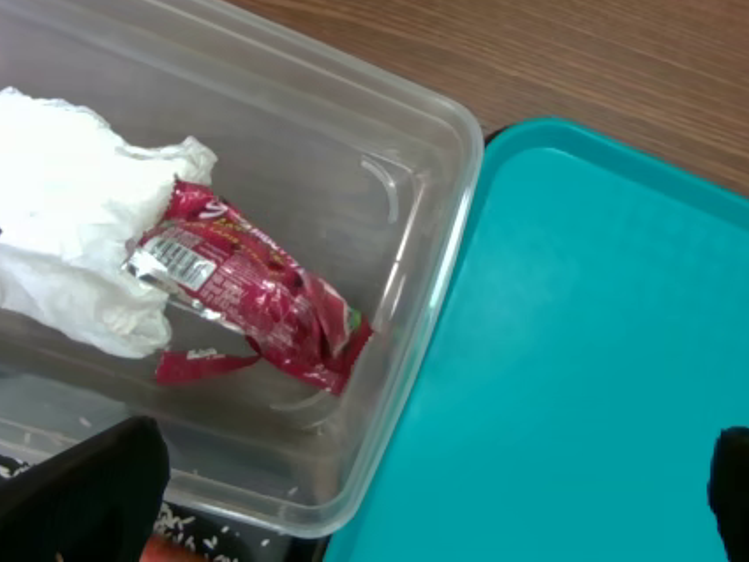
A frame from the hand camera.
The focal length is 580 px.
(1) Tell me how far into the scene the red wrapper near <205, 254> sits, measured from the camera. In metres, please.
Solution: About 0.251 metres from the camera.
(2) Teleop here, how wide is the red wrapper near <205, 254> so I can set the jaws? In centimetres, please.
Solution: roughly 4.1 centimetres
